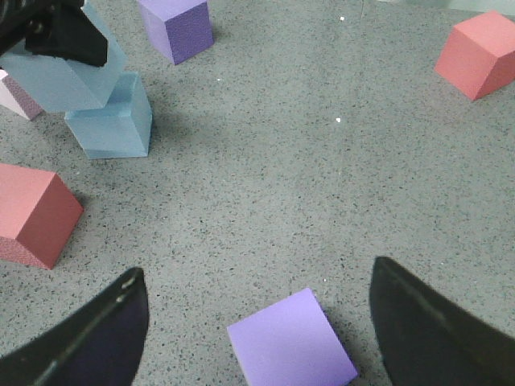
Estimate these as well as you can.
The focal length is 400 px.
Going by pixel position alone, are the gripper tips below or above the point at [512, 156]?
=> below
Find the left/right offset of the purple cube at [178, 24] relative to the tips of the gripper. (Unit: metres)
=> left by 0.093 metres
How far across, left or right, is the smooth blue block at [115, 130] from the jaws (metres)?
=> left by 0.136 metres
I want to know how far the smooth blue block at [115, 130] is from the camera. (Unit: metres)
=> 0.373 metres
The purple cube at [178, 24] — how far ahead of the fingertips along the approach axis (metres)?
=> 0.387 metres
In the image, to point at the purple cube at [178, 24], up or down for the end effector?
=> up
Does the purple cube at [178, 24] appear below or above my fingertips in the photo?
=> above
